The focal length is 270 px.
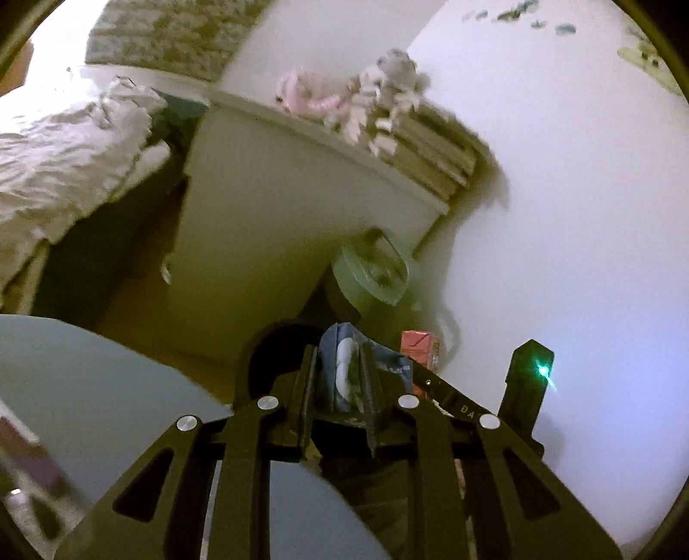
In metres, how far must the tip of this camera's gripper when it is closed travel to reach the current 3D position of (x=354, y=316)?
0.332

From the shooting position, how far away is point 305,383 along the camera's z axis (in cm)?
8.8

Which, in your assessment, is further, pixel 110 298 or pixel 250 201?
pixel 110 298

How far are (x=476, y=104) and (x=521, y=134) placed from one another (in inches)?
8.70

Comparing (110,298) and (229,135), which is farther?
(110,298)

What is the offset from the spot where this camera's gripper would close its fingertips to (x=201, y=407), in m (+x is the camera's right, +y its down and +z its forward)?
(-0.111, 0.061, 0.048)

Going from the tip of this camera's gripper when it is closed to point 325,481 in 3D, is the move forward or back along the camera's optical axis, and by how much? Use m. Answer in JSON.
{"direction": "forward", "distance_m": 0.051}

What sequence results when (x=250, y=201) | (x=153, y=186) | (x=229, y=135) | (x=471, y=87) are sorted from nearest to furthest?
1. (x=229, y=135)
2. (x=250, y=201)
3. (x=471, y=87)
4. (x=153, y=186)

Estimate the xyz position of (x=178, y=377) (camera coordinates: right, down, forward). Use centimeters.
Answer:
(-13.5, 7.5, 18.5)

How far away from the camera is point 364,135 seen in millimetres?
584

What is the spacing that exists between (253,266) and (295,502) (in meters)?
0.488

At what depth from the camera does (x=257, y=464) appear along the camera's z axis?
0.052 metres

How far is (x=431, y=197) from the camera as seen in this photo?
542mm

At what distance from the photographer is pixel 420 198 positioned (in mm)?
538

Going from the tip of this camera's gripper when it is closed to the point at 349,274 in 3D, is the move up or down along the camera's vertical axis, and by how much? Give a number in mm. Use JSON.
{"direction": "up", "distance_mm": 60}

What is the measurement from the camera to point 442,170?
512 millimetres

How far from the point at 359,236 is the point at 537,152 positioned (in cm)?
46.1

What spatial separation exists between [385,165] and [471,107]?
0.434 meters

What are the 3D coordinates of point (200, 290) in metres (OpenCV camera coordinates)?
(-0.328, 0.004, 0.572)

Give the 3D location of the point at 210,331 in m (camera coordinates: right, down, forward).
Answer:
(-0.354, 0.120, 0.668)

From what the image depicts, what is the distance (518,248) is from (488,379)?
26.2 centimetres

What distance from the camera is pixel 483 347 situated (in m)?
0.458

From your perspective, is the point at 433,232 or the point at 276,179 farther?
the point at 433,232

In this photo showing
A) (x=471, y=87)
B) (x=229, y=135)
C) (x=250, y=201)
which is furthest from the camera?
(x=471, y=87)

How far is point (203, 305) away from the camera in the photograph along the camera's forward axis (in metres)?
0.603

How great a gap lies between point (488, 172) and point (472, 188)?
0.059 m

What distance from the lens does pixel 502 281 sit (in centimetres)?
45.4
